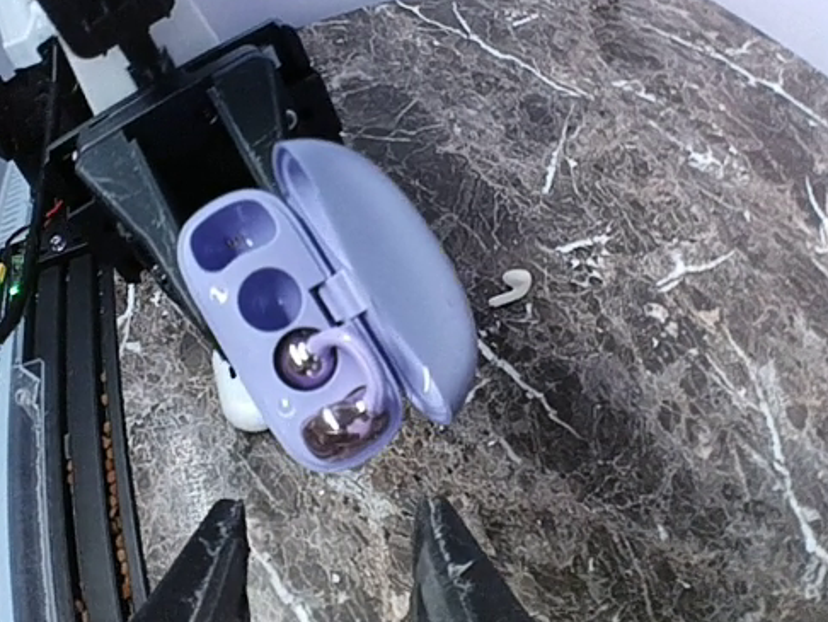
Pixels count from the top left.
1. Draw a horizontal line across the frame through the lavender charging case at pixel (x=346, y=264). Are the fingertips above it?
No.
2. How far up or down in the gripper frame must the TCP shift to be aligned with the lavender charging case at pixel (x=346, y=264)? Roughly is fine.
The up/down move of the end effector in its own frame that lines it up with the lavender charging case at pixel (x=346, y=264) is 4cm up.
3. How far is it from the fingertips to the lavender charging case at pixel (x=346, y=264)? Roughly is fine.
The lavender charging case at pixel (x=346, y=264) is 5cm away.
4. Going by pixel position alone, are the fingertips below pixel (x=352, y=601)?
No.
